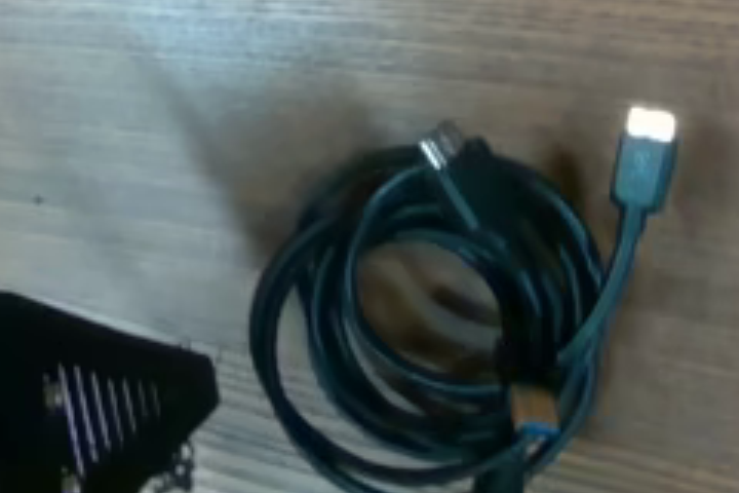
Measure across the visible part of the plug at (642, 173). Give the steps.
Real size ≈ 2.9 cm
Endpoints: (635, 212), (656, 109)
Size in pixels = √((656 - 635)² + (212 - 109)²) = 105 px
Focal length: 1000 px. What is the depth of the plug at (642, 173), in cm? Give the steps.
Depth = focal length · real size / size in pixels = 1000 · 2.9 / 105 = 27.6 cm
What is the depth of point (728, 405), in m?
0.30
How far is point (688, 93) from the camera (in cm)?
29.7
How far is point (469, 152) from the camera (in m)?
0.29
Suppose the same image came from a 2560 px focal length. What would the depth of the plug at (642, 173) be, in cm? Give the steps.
Depth = focal length · real size / size in pixels = 2560 · 2.9 / 105 = 70.7 cm
